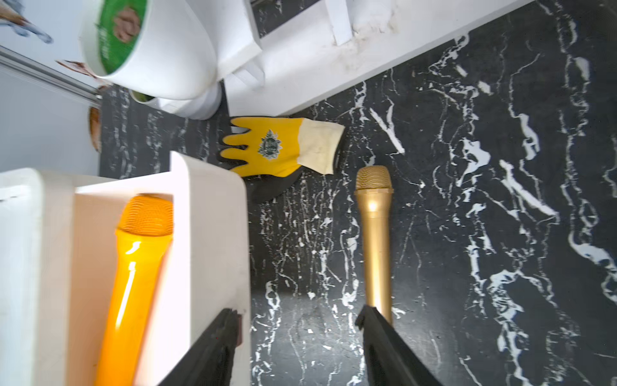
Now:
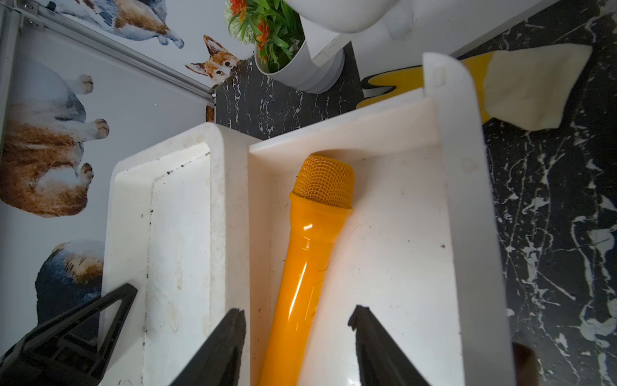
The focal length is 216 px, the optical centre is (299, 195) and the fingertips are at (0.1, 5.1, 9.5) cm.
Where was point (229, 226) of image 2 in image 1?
[45, 258]
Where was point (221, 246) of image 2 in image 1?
[35, 274]
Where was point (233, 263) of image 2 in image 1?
[48, 287]
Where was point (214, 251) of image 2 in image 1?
[30, 278]
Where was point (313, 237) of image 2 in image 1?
[135, 259]
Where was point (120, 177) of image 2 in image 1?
out of view
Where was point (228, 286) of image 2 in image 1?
[41, 307]
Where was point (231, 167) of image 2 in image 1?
[51, 208]
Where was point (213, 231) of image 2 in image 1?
[30, 261]
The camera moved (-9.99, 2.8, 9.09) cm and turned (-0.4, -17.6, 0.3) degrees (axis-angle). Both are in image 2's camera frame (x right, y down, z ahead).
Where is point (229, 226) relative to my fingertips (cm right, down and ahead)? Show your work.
Same point in image 1: (45, 258)
Lens distortion: small
With the camera's turn undone = (45, 258) rotated by (0.4, 17.6, -0.3) degrees = (164, 243)
Shift in x = 164 − 229 = -65 px
Pixels from centre = 164 − 299 = -135 px
Depth = (focal length × move right − pixels from centre × move ahead) ÷ shift = (216 × (-9.99) − (-135) × 9.09) ÷ (-65) = (-2157.84 − (-1227.15)) ÷ (-65) = -930.69 ÷ (-65) = 14.3 cm
Right of the camera ≈ -4.6 cm
Down from the camera ≈ 1.9 cm
Offset = (right, down, depth) − fingertips = (-4.6, 1.9, 14.3) − (0.1, 5.1, 9.5) = (-4.7, -3.2, 4.8) cm
Between the fingers? no
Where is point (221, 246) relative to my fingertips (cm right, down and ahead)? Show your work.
Same point in image 1: (35, 274)
Lens distortion: small
With the camera's turn undone = (35, 274) rotated by (0.4, 17.6, -0.3) degrees = (159, 254)
Shift in x = 159 − 221 = -62 px
Pixels from centre = 159 − 299 = -140 px
Depth = (focal length × move right − pixels from centre × move ahead) ÷ shift = (216 × (-9.99) − (-140) × 9.09) ÷ (-62) = (-2157.84 − (-1272.6)) ÷ (-62) = -885.24 ÷ (-62) = 14.3 cm
Right of the camera ≈ -5.2 cm
Down from the camera ≈ 3.1 cm
Offset = (right, down, depth) − fingertips = (-5.2, 3.1, 14.3) − (0.1, 5.1, 9.5) = (-5.3, -2.0, 4.8) cm
Between the fingers? no
